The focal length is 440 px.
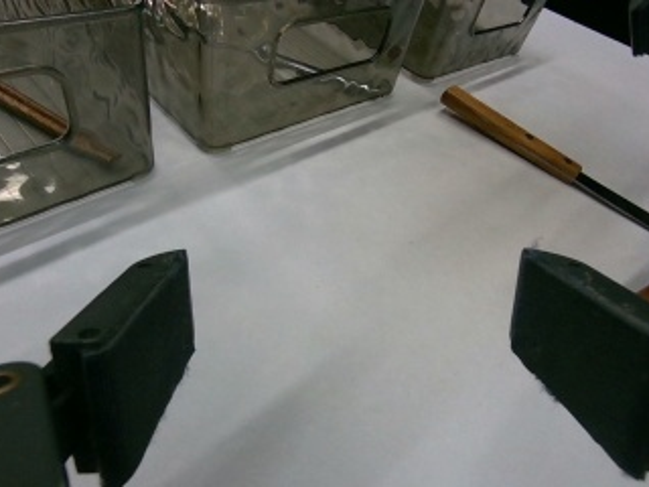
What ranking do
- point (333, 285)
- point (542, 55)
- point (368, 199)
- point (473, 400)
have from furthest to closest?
point (542, 55) > point (368, 199) > point (333, 285) > point (473, 400)

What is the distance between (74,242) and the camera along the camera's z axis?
0.172 meters

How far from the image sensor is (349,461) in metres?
0.137

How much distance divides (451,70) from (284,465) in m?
0.303

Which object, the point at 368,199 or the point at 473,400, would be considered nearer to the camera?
the point at 473,400

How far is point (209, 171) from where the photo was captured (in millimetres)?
214

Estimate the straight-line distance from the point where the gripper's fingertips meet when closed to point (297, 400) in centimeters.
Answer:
6.0

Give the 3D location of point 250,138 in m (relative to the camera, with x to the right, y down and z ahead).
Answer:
(-0.040, -0.056, 0.234)

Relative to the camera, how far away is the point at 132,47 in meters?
0.159

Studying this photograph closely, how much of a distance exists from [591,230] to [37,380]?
26.2cm

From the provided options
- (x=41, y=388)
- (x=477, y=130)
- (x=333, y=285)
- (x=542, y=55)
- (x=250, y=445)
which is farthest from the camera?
(x=542, y=55)

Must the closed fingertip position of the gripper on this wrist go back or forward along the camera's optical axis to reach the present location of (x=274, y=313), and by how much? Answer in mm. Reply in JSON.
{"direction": "forward", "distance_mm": 55}

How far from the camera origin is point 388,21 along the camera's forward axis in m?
0.245

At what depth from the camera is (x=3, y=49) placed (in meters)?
0.129

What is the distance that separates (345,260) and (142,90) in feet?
0.358

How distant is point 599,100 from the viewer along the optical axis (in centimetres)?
36.8

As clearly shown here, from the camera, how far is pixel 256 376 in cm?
15.0

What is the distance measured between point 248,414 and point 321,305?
0.051 meters

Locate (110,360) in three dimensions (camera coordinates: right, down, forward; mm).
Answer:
(-31, 17, 62)

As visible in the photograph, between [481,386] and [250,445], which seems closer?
[250,445]

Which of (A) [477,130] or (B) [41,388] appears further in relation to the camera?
(A) [477,130]

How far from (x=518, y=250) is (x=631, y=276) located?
0.061m

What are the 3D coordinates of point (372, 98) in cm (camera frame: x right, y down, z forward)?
(3.1, -9.5, 28.7)

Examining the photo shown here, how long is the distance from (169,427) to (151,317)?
74 millimetres

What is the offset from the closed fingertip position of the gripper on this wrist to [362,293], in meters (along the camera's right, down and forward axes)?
(0.007, 0.014, 0.070)

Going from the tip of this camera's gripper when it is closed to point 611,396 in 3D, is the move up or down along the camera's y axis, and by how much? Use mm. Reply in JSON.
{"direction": "down", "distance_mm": 19}

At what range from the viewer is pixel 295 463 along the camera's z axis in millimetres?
133
